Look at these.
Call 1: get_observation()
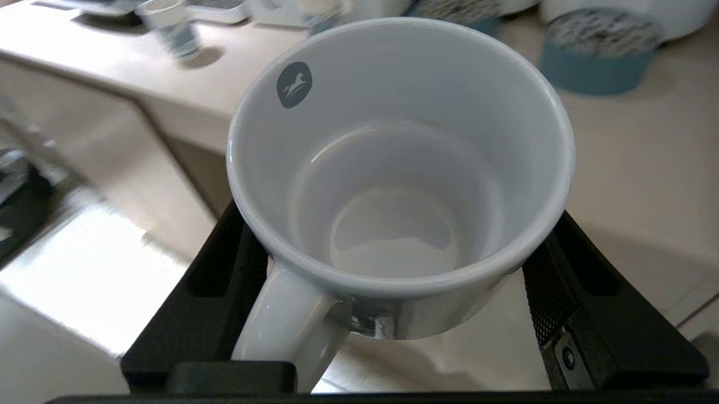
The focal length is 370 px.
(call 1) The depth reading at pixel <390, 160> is 13 centimetres.
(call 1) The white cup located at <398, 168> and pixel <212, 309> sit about 8 centimetres from each other.
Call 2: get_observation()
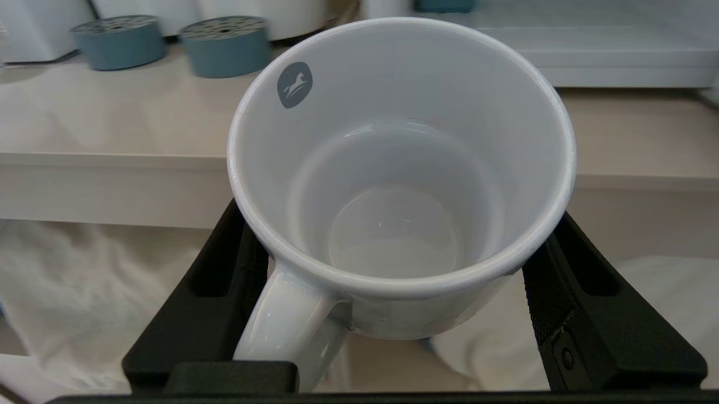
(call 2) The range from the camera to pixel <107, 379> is 71 centimetres.
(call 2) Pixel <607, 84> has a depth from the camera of 38 centimetres.
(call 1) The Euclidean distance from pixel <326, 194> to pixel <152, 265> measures 168 centimetres.
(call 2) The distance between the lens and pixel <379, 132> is 13 centimetres.
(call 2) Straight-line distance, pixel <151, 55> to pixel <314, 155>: 57 centimetres.
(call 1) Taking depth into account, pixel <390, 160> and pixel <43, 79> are 98 centimetres apart.
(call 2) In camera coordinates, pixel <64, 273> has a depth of 70 centimetres.
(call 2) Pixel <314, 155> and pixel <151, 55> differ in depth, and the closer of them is pixel <314, 155>.
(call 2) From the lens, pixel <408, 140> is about 13 centimetres away.
